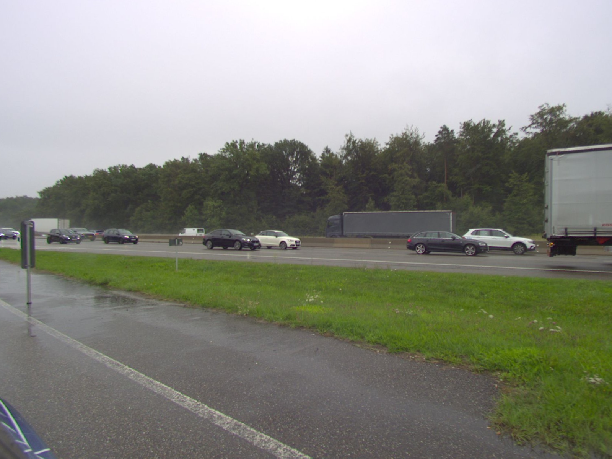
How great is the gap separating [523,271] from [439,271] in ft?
9.16

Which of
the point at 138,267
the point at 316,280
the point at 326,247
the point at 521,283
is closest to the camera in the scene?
the point at 521,283

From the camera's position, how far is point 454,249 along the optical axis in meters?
21.7

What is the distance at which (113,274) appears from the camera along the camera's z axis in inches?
507

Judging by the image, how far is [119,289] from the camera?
33.0 feet

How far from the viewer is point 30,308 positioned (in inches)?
312

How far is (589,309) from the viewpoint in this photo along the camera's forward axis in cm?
705

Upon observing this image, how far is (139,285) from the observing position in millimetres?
10287

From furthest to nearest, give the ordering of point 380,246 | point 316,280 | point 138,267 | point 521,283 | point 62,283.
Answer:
point 380,246, point 138,267, point 62,283, point 316,280, point 521,283

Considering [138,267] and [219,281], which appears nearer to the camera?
[219,281]

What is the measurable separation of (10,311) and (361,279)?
787cm

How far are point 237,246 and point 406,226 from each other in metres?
25.4

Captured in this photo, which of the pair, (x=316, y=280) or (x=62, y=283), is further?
(x=62, y=283)

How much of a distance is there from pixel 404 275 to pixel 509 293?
2.79 meters

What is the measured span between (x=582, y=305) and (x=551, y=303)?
50 cm

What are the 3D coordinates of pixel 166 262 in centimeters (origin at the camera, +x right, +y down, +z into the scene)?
(-572, 132, 1581)

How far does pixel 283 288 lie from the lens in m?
10.4

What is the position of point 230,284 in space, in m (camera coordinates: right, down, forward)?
(-2.25, 1.58, 11.44)

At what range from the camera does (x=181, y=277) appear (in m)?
12.6

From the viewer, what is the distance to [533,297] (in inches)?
309

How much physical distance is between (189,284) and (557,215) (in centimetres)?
1210

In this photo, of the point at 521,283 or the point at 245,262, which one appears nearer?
the point at 521,283

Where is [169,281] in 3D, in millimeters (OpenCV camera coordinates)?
(-4079, 1520, 11538)
